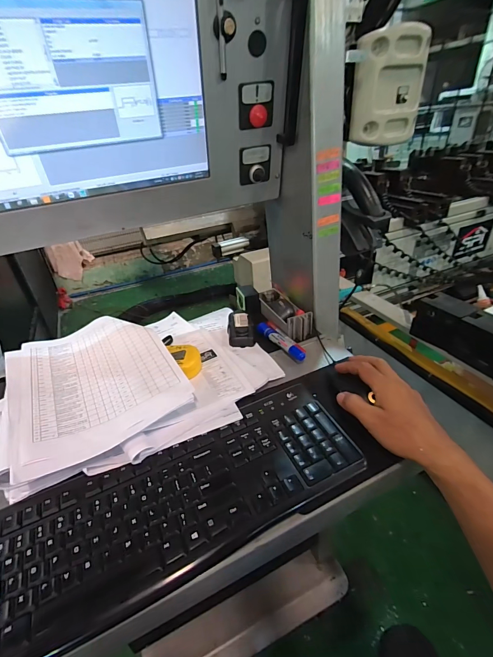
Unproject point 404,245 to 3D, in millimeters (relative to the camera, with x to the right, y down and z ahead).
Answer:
(1097, -576, 2252)

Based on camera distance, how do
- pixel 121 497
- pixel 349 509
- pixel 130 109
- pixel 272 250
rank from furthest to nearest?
1. pixel 349 509
2. pixel 272 250
3. pixel 130 109
4. pixel 121 497

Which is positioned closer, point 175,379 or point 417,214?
point 175,379

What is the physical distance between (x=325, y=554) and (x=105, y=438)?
3.439ft

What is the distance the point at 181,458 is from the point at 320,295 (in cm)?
39.4

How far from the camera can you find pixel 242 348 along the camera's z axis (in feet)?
1.92

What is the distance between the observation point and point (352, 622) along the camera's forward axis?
106.1 centimetres

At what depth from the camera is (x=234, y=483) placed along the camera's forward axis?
35.8 centimetres

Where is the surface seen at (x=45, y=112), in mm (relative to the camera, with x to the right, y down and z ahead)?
(-252, -271, 399)

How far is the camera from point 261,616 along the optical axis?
3.314ft

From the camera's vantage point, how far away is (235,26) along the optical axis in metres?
0.43

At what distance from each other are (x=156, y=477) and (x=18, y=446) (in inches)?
6.37

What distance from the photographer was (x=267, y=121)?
526 millimetres

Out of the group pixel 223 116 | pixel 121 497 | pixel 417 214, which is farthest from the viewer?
pixel 417 214

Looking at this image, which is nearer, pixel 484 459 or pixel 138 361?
pixel 138 361

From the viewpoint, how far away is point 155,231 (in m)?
2.27

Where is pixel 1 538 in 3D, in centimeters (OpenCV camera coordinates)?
(-25.4, 21.8, 32.5)

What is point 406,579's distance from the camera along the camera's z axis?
1.16m

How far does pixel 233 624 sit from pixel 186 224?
2161 mm

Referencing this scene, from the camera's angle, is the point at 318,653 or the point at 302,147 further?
the point at 318,653

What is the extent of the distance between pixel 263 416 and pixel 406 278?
234.1 cm

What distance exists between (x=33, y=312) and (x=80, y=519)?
2.28 metres

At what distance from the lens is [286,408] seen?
17.25 inches
